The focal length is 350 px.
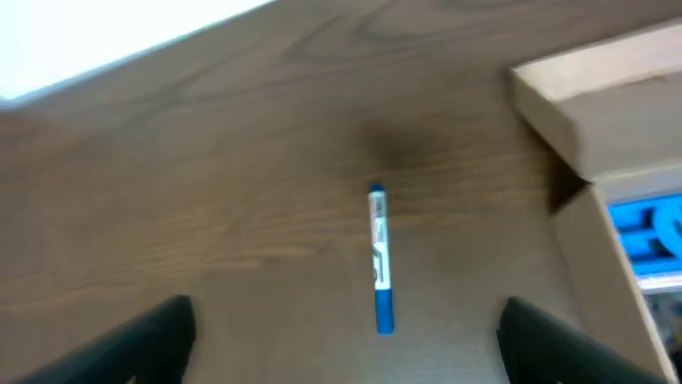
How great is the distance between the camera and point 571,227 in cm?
25.9

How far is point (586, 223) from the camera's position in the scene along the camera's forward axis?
23.1cm

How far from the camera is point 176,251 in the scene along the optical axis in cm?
40.6

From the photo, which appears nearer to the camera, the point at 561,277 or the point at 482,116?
the point at 561,277

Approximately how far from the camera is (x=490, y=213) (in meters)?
0.32

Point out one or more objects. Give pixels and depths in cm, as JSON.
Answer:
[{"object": "blue pen", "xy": [379, 261], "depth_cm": 32.1}]

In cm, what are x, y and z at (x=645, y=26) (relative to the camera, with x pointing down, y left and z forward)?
(-15.8, -28.7, 32.7)

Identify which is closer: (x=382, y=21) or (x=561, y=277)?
(x=561, y=277)

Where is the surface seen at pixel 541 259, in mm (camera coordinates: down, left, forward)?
(58, -171, 297)

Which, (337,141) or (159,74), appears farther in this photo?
(159,74)

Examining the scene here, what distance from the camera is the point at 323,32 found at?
1.422ft

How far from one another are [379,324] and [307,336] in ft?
0.25

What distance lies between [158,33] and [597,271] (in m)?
0.59

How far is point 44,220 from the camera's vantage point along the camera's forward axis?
0.48 m

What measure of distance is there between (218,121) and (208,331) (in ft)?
0.82

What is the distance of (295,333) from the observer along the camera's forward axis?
1.115ft

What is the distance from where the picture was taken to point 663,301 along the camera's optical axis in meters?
0.26

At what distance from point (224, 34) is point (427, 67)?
0.29 m
